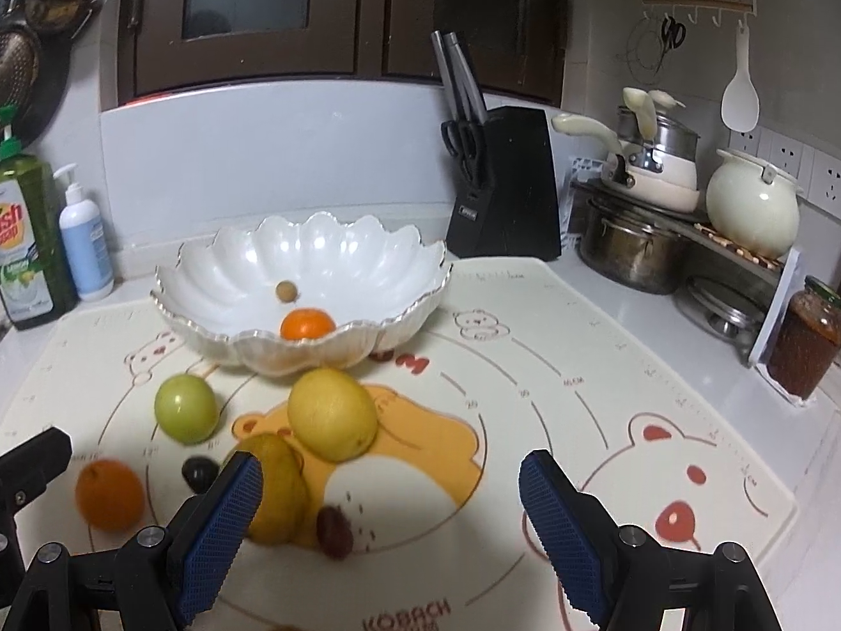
Along the camera's viewing axis, the small orange fruit at <109, 492> is 0.169 metres out.
Between the knife block and the yellow fruit at <333, 417>, the greater distance from the camera belongs to the knife block.
Width-wise, the yellow fruit at <333, 417> comes in at 0.058 metres.
As the crow flies, the small orange fruit at <109, 492> to the knife block at <503, 218> is 0.523 metres.
